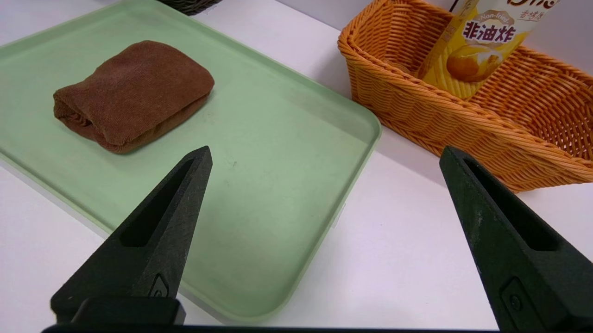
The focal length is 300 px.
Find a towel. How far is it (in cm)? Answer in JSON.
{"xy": [134, 93], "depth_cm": 25.2}
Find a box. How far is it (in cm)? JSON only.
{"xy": [482, 41], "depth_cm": 27.9}
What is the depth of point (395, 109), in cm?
33.2
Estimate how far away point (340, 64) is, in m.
0.43
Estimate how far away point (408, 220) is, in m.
0.29
